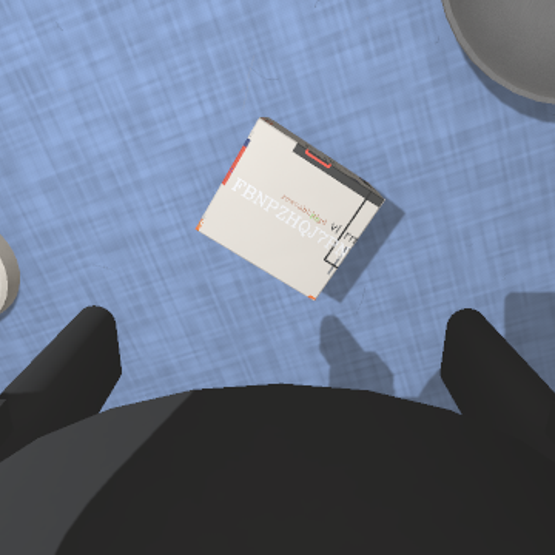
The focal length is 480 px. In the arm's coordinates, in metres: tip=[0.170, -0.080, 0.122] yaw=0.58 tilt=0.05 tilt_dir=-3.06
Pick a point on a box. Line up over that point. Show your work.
Box: at (289, 208)
Going straight down, the gripper lands at: (295, 215)
Error right in the image: about -0.003 m
Error up in the image: about 0.004 m
Image right, in the arm's axes = (cos(yaw), sin(yaw)) = (cos(0.58), sin(0.58)) = (0.836, 0.548)
Image up, in the arm's axes = (-sin(yaw), cos(yaw)) = (-0.548, 0.836)
Move = error right * image right + error up * image up = -0.003 * (0.836, 0.548) + 0.004 * (-0.548, 0.836) = (-0.005, 0.002) m
Goal = tip + move = (0.170, -0.080) + (-0.005, 0.002) = (0.165, -0.078) m
Distance to move = sqrt((-0.005)^2 + 0.002^2) = 0.005 m
Already lined up (within 0.02 m)? 0.005 < 0.02, so yes
